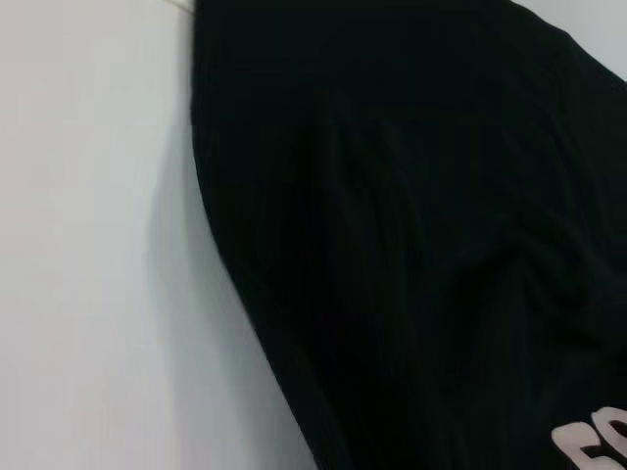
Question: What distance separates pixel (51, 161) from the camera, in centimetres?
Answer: About 20.5 cm.

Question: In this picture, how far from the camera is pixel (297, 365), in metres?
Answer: Around 0.222 m.

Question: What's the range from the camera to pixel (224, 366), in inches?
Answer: The camera is 8.2 in from pixel (224, 366).

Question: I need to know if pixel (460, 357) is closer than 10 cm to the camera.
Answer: No

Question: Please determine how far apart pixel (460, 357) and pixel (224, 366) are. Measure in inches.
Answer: Close to 4.6 in.

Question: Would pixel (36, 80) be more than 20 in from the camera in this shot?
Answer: No

